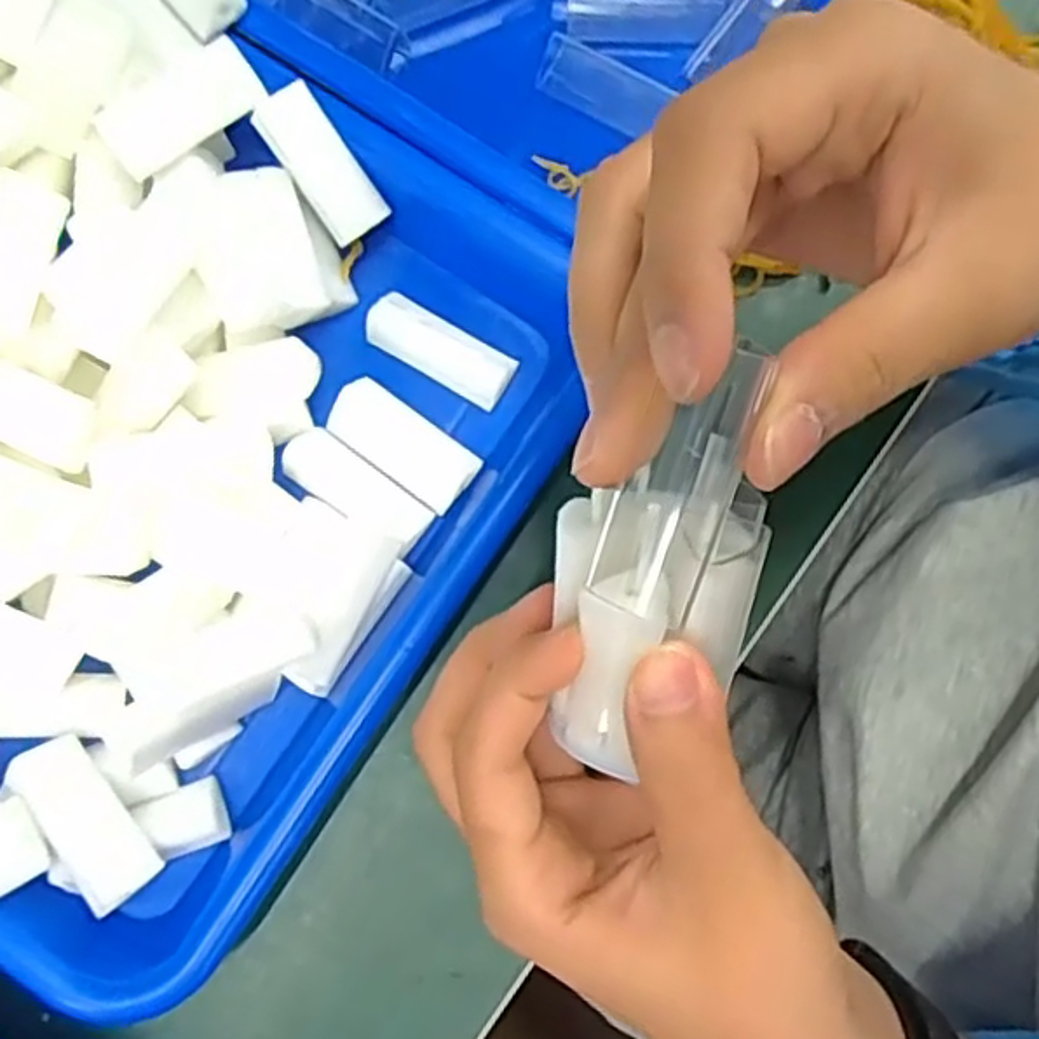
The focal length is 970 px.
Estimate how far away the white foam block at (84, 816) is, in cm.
25.8
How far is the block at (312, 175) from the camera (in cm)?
29.3
